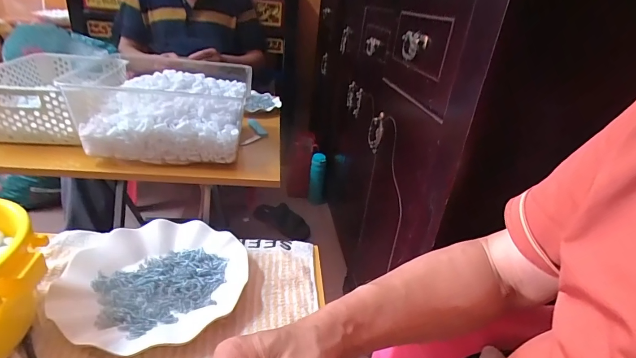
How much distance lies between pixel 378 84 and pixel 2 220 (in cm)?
90.4

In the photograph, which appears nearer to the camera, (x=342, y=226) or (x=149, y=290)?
(x=149, y=290)

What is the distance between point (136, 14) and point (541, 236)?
1.349m

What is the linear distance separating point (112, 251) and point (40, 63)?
0.640 meters

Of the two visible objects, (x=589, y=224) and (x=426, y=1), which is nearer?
(x=589, y=224)

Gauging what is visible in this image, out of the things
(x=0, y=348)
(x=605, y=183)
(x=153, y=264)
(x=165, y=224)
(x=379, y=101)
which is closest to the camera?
(x=605, y=183)

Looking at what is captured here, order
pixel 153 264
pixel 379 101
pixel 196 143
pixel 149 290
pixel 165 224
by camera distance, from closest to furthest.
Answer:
pixel 149 290, pixel 153 264, pixel 165 224, pixel 196 143, pixel 379 101

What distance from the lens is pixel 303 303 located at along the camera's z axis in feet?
1.281

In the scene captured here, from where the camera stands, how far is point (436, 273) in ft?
1.176

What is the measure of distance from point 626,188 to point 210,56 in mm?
1105

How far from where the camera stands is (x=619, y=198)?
225mm

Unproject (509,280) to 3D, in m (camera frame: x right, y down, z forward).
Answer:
(0.196, 0.104, 0.358)

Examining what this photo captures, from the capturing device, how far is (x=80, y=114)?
2.092ft

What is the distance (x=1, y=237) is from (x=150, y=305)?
14.6 centimetres

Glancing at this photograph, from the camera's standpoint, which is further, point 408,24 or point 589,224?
point 408,24

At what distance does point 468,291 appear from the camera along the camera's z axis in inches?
14.10

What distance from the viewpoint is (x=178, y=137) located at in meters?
0.605

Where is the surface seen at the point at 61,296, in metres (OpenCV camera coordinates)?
(-0.244, 0.111, 0.334)

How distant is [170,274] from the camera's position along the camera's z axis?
38.8cm

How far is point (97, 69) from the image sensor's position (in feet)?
2.760

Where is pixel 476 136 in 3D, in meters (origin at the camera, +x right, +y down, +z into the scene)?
(0.194, -0.052, 0.431)

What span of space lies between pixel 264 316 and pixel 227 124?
39.1cm

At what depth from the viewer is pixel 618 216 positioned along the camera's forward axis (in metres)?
0.227
